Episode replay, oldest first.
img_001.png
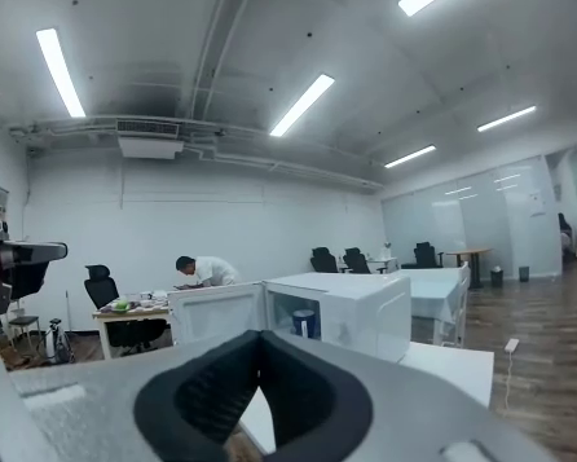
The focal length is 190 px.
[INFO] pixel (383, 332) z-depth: 0.48 metres
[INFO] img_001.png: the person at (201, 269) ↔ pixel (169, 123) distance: 2.18 metres
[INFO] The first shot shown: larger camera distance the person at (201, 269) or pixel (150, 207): Pixel (150, 207)
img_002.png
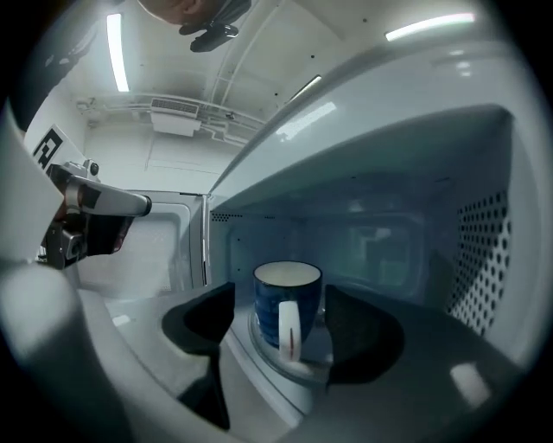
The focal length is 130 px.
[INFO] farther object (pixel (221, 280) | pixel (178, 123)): Pixel (178, 123)
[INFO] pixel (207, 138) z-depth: 2.69 metres
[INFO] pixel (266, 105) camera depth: 2.52 metres
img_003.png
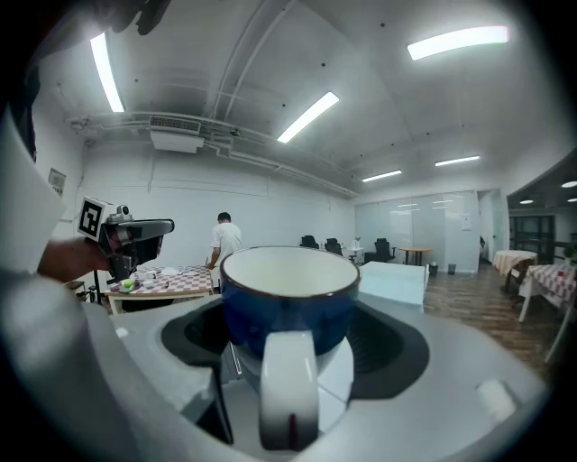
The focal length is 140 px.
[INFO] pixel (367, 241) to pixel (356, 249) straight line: 2.05 metres
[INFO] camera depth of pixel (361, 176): 4.99 metres
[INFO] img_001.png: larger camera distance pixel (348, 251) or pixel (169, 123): Pixel (348, 251)
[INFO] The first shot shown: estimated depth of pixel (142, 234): 2.76 metres
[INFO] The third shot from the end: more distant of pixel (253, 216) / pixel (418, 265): Pixel (418, 265)
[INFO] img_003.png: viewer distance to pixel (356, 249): 3.52 metres
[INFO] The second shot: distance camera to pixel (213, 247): 0.25 metres
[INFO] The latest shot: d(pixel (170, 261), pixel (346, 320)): 3.36 metres
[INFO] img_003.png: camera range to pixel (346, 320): 0.08 metres
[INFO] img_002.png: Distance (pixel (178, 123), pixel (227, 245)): 3.12 metres
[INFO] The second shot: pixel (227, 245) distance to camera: 0.27 metres
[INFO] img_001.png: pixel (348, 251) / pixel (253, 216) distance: 2.14 metres
